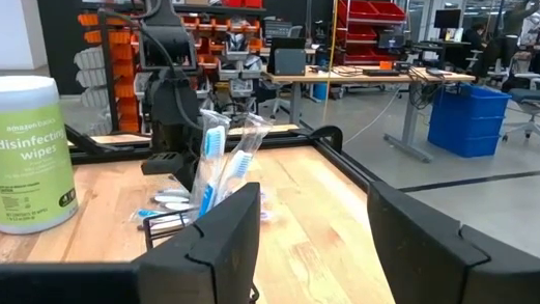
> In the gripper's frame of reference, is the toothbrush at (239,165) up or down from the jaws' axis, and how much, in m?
down by 0.084 metres
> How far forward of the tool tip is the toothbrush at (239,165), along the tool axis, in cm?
about 20.1 centimetres
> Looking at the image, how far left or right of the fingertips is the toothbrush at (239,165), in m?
left by 0.051 metres
